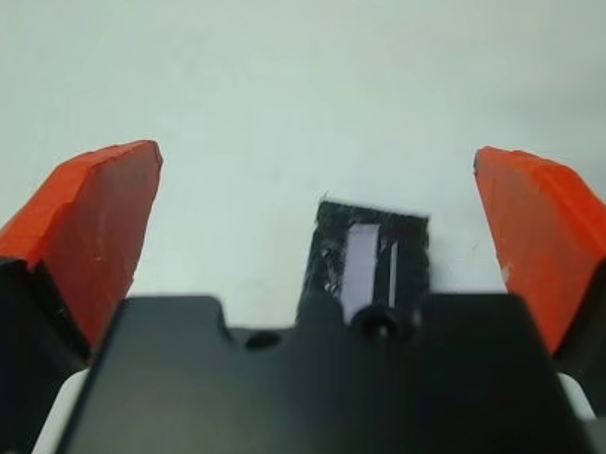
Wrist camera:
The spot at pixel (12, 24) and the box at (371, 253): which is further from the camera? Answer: The spot at pixel (12, 24) is deeper.
